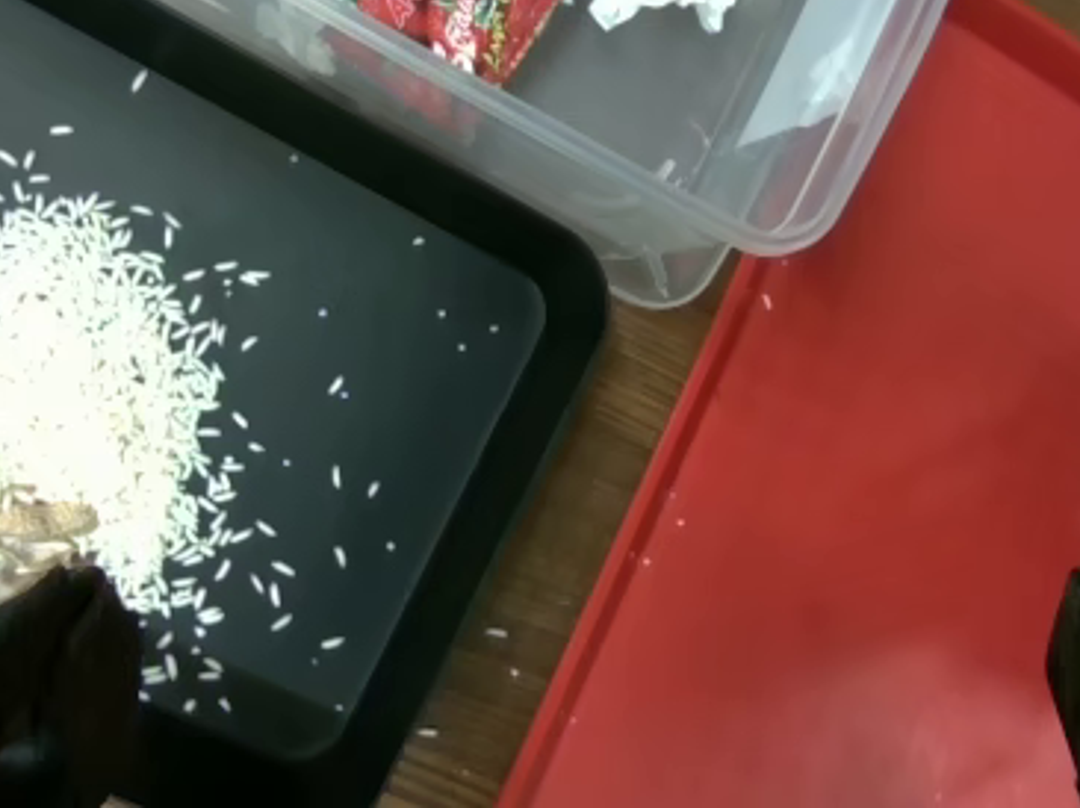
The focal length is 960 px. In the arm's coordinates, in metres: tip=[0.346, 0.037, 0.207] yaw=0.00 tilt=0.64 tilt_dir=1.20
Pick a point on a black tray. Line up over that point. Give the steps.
Black tray: at (432, 296)
Going straight down, the gripper lands at: (415, 472)
Gap right in the image ≈ 0.004 m
Gap up in the image ≈ 0.056 m
Image right, in the arm's axes = (cos(yaw), sin(yaw)) = (cos(0.00), sin(0.00)) = (1.000, 0.000)
Image up, in the arm's axes = (-sin(yaw), cos(yaw)) = (0.000, 1.000)
Move = gap right × image right + gap up × image up = 0.004 × (1.000, 0.000) + 0.056 × (0.000, 1.000) = (0.004, 0.056) m
New position = tip + move = (0.346, 0.037) + (0.004, 0.056) = (0.350, 0.093) m
Length of the move = √(0.004² + 0.056²) = 0.056 m
Lined up already (within 0.02 m)? 0.056 ≥ 0.02, so no
